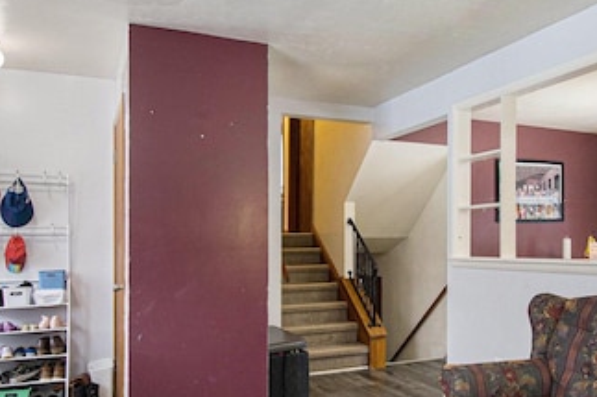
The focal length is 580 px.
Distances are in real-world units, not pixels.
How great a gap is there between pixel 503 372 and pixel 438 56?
2.37 meters

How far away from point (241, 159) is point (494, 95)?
1.78m

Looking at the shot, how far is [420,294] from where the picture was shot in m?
6.74

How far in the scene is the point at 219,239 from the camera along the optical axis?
379cm

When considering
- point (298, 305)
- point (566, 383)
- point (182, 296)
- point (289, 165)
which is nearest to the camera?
point (566, 383)

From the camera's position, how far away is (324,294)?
6283 millimetres

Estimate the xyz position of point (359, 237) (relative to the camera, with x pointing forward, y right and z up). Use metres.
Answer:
(6.36, 0.69, -0.45)

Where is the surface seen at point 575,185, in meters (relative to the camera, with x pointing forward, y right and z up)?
(6.71, 3.31, 0.14)

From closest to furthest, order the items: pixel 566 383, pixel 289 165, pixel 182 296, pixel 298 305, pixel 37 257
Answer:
1. pixel 566 383
2. pixel 182 296
3. pixel 37 257
4. pixel 298 305
5. pixel 289 165

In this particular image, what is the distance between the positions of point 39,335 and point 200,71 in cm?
242

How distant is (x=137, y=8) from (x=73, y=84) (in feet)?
5.52

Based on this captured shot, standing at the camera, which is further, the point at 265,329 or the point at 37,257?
the point at 37,257

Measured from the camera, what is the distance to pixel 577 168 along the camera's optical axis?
6746mm

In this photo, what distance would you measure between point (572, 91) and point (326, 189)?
9.52ft

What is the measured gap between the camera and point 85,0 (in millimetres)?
3362

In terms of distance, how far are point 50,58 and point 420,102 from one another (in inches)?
113

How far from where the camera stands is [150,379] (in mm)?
3522

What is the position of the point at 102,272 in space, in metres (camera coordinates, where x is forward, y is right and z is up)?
(4.76, -1.58, -0.62)

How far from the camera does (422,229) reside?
6790 mm

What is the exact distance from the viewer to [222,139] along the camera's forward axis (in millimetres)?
3857

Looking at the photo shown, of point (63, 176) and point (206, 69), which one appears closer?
point (206, 69)

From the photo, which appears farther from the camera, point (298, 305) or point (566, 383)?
point (298, 305)

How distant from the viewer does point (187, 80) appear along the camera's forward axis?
3.81 meters
